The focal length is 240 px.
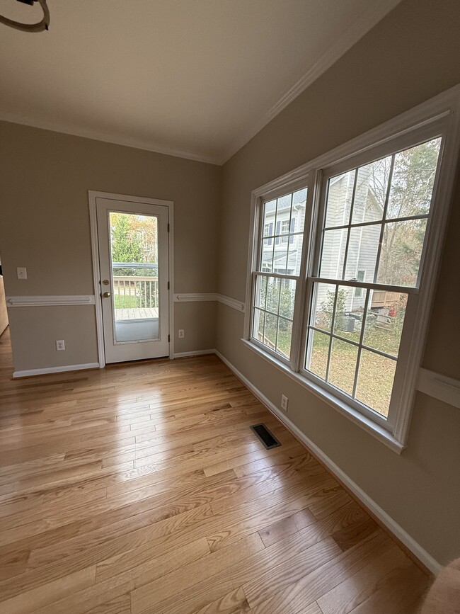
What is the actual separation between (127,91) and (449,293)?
267 cm

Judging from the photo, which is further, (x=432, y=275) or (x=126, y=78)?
(x=126, y=78)

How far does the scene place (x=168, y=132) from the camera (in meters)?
2.56

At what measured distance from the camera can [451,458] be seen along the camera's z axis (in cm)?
103

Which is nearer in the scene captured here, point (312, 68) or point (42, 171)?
point (312, 68)

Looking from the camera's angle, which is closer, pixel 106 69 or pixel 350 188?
pixel 350 188

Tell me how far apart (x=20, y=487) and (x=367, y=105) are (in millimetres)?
2947

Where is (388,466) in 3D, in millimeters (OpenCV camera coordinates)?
(836, 838, 1264)

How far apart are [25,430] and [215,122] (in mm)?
3177

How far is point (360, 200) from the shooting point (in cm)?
142

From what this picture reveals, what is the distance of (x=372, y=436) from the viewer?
1.34m

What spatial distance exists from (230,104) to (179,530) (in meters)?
3.04

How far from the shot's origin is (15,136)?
2348 mm

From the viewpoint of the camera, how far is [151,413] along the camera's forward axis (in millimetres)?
2145

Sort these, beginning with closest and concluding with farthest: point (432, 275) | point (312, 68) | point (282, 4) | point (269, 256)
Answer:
point (432, 275) → point (282, 4) → point (312, 68) → point (269, 256)

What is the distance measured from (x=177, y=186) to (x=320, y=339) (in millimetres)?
2558

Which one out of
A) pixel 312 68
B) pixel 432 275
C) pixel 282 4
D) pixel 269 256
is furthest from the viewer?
pixel 269 256

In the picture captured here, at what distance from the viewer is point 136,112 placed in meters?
2.25

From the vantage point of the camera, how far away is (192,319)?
3.44 m

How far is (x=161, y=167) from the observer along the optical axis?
2928 millimetres

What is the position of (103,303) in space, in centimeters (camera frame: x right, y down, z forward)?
(-153, -4, 290)

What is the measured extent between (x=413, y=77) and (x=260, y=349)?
206 centimetres

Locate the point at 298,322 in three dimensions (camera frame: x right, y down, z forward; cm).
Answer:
(53, 12, 187)
